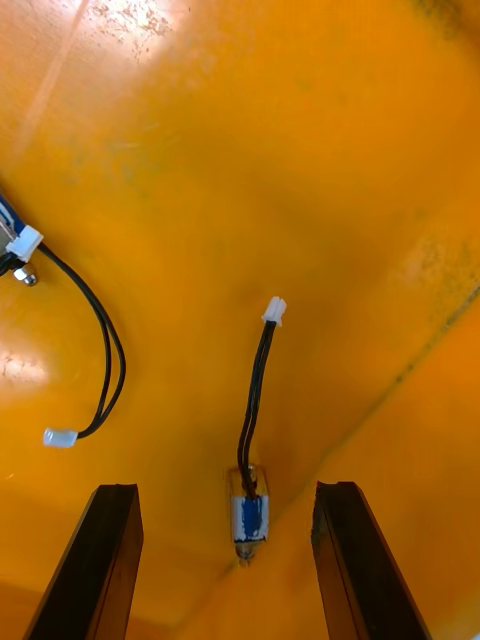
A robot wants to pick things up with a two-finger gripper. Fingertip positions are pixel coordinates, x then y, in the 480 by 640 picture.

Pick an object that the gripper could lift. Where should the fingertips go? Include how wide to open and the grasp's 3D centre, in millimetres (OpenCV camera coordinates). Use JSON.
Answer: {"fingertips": [[230, 326], [304, 331]], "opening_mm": 26, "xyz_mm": [13, 6, 136]}

